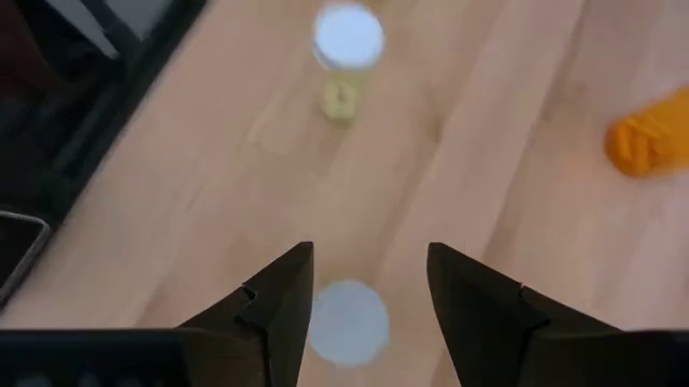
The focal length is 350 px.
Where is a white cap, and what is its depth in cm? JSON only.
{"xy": [343, 320], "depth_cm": 11.2}
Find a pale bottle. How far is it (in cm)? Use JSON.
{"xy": [349, 39], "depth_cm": 13.1}
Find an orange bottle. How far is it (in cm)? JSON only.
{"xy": [646, 140], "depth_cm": 18.5}
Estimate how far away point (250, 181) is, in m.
0.179
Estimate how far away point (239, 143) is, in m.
0.183
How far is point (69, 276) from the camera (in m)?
0.164
